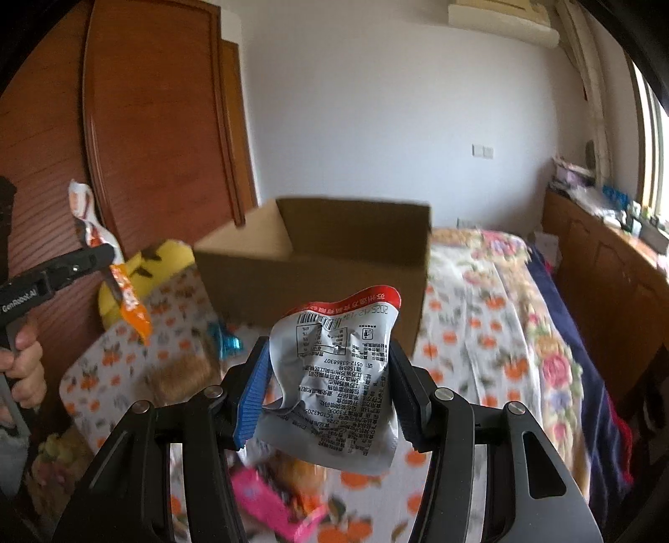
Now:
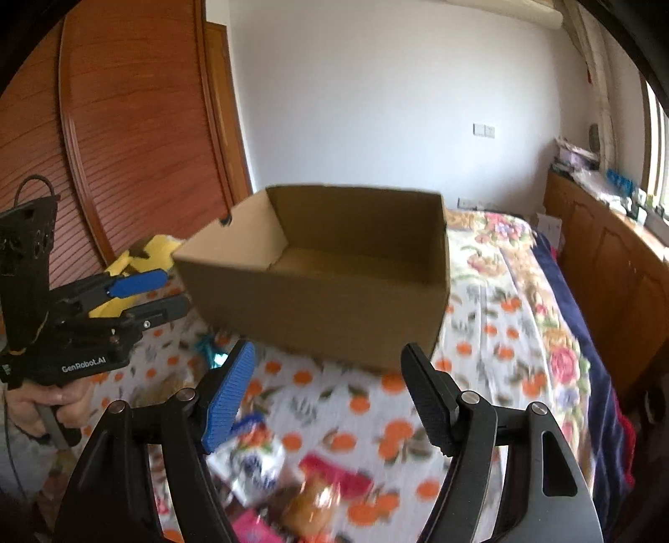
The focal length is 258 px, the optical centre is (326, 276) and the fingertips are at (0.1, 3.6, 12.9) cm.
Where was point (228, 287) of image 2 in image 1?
[241, 274]
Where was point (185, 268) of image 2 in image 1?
[204, 261]
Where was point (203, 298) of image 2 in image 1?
[217, 289]
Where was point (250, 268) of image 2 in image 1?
[263, 258]
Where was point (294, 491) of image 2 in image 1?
[291, 454]
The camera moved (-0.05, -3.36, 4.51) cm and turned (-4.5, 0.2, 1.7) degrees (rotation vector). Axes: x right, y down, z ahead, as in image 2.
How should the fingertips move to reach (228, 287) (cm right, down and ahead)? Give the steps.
Same point in image 1: (241, 274)
Lens distortion: small
Corrected for the turn = (241, 274) rotated by (4.5, -0.2, -1.7) degrees = (239, 256)
Parallax in y = 256 - 287 = -31 px
Pixels from centre = 256 - 276 = -20 px
Depth = (focal length * move down - pixels from centre * move ahead) / parallax = (258 * (-3.36) - (-20) * 4.51) / (-31) = (-866.88 - (-90.2)) / (-31) = -776.68 / (-31) = 25.1 cm
Right of the camera ≈ -10.1 cm
Down from the camera ≈ 1.1 cm
Offset = (right, down, depth) - fingertips = (-10.1, 1.1, 25.1) - (0.1, 3.6, 12.9) = (-10.2, -2.5, 12.2) cm
Between the fingers? no
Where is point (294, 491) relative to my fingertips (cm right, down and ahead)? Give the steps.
Same point in image 1: (291, 454)
Lens distortion: too large to triangulate
Depth ≈ 14.9 cm
Right of the camera ≈ -2.6 cm
Down from the camera ≈ 16.9 cm
Offset = (right, down, depth) - fingertips = (-2.6, 16.9, 14.9) - (0.1, 3.6, 12.9) = (-2.7, 13.3, 2.0) cm
Between the fingers? no
